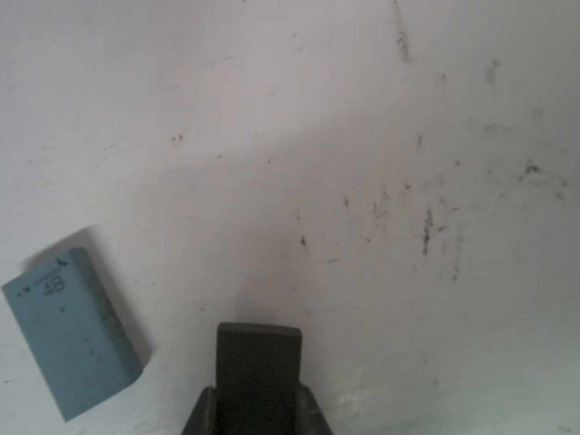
1. How long is the blue eraser, measured along its longest visible side, in centimetres?
4.4 cm.
2. How far away does the blue eraser sit from the point where this was shot, in centimetres?
9.6 cm.
